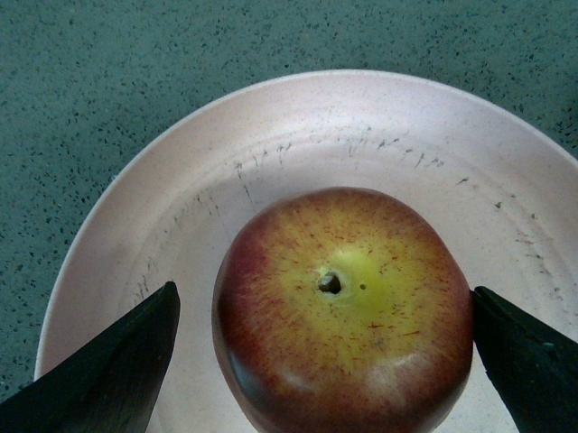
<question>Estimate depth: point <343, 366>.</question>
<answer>Roughly 0.07 metres from the viewpoint.</answer>
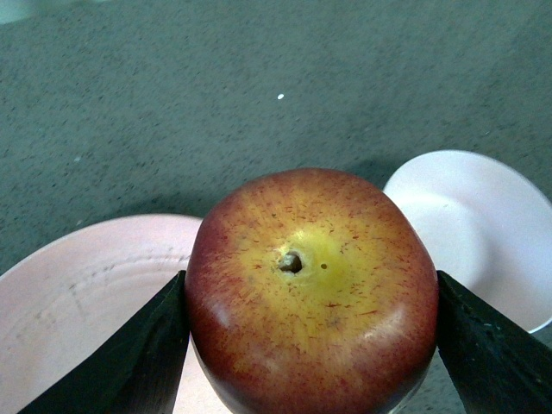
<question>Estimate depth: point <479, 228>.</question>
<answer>Roughly 0.25 metres from the viewpoint.</answer>
